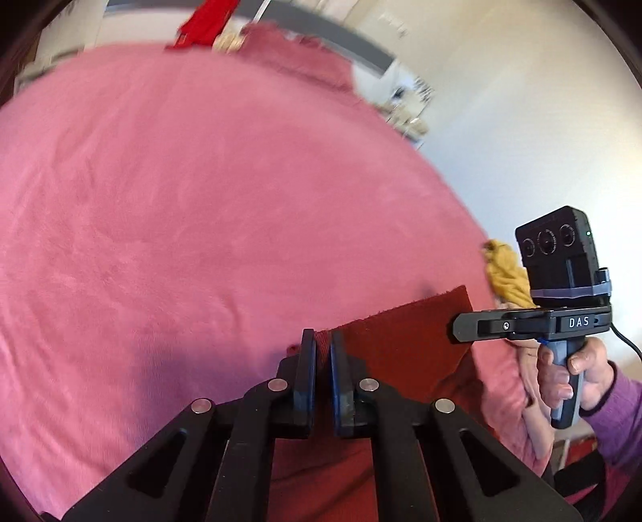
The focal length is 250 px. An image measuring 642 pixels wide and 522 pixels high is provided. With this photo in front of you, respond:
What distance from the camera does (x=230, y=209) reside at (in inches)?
9.33

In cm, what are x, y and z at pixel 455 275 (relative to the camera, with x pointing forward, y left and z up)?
(41.0, -24.9, -0.7)

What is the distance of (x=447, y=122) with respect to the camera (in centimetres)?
145.8

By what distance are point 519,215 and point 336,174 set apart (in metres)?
1.431

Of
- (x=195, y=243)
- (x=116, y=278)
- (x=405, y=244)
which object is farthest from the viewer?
(x=405, y=244)

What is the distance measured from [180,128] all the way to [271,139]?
15.4 cm

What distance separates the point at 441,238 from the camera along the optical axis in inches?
18.40

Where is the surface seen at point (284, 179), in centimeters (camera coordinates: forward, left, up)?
(31.1, 4.9, 12.3)

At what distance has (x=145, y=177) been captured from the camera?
0.202 metres

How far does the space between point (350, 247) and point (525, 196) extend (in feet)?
4.973

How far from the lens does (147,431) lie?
101 mm

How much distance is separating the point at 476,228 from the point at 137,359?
2.919ft

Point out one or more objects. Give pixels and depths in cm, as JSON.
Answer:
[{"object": "pink bedspread", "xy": [192, 209], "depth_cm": 21.3}]

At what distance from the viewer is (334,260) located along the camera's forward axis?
0.269 metres

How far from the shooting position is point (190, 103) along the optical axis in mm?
326

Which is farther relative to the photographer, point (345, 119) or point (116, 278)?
point (345, 119)

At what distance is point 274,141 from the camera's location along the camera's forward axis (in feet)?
1.193

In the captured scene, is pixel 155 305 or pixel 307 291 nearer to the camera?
pixel 155 305
